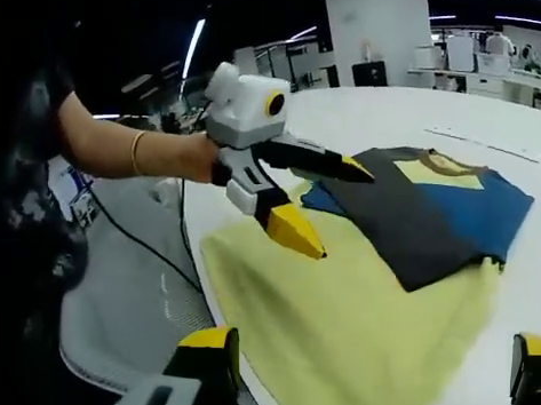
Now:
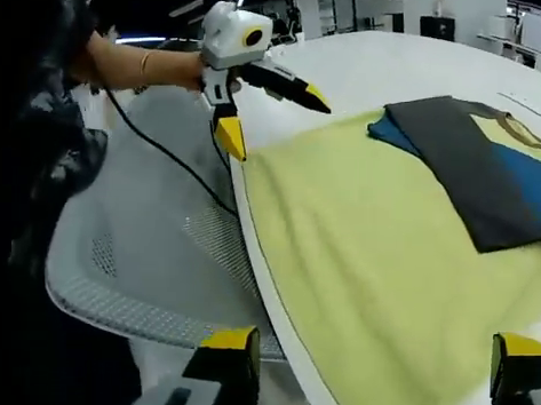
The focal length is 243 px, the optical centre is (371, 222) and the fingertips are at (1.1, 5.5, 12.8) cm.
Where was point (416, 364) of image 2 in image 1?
[365, 398]
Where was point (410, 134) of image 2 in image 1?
[337, 196]
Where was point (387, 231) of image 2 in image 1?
[323, 291]
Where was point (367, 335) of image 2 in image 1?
[319, 379]
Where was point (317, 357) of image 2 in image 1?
[283, 402]
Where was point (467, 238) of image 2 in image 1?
[395, 281]
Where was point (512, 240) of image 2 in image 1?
[439, 273]
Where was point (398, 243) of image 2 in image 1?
[334, 299]
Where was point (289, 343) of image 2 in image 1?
[260, 395]
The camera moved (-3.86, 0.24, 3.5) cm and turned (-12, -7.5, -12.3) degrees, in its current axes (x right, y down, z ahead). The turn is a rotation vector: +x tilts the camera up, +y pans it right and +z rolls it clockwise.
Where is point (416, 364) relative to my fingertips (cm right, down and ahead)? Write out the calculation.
In image 1: (365, 398)
Lens distortion: too large to triangulate
Depth by eye ≈ 14.0 cm
Right of the camera ≈ 3.0 cm
Down from the camera ≈ 9.5 cm
Offset = (right, down, depth) − fingertips = (3.0, 9.5, 14.0) − (1.1, 5.5, 12.8) = (1.9, 4.0, 1.2) cm
Is that point where the fingertips would close? no
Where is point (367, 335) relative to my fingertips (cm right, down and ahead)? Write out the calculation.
In image 1: (319, 379)
Lens distortion: too large to triangulate
Depth by eye ≈ 15.5 cm
Right of the camera ≈ -0.3 cm
Down from the camera ≈ 7.8 cm
Offset = (right, down, depth) − fingertips = (-0.3, 7.8, 15.5) − (1.1, 5.5, 12.8) = (-1.4, 2.3, 2.7) cm
Is that point where the fingertips would close? no
